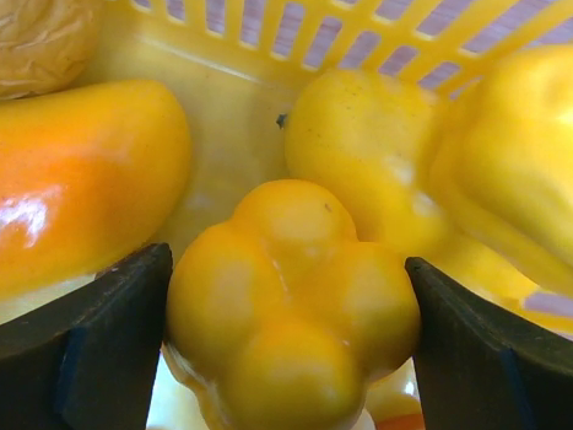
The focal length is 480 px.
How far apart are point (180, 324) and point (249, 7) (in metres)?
0.120

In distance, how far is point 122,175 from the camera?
0.155 m

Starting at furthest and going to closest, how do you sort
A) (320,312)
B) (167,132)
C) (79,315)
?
(167,132)
(320,312)
(79,315)

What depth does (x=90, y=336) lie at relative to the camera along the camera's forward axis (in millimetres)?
88

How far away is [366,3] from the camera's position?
0.145 m

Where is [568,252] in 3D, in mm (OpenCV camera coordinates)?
(68, 9, 115)

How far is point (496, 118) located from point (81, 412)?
111 mm

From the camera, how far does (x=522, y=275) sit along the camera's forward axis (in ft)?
0.579

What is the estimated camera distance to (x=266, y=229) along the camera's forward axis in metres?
0.120

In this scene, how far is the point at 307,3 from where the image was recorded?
154 millimetres

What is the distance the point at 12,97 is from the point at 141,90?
0.135 ft

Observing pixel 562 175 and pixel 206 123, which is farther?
pixel 206 123

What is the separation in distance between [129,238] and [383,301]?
3.71 inches

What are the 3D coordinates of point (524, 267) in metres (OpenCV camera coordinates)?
(0.073, 0.016, 0.146)

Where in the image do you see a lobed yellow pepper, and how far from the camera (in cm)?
(290, 327), 10.8 cm

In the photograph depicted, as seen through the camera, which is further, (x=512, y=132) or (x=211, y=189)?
(x=211, y=189)

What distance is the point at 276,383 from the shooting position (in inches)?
3.99

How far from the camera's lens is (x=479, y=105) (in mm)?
125
